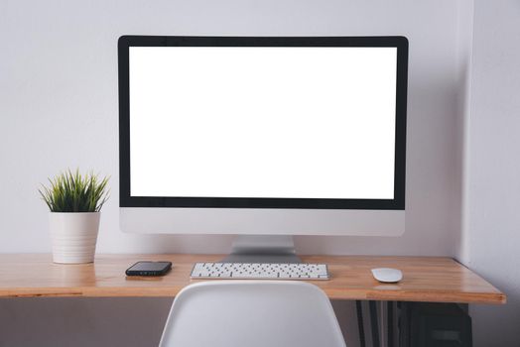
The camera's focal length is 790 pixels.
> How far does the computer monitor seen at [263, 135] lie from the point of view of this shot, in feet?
Around 5.8 ft
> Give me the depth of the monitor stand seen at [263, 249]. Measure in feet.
Around 6.1 ft
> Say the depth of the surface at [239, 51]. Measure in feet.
Around 5.8 ft
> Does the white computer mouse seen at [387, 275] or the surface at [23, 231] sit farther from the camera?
The surface at [23, 231]
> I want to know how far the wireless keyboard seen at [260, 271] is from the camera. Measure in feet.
Around 5.4 ft
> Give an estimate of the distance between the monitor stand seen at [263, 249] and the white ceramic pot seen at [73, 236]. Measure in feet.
Around 1.4 ft
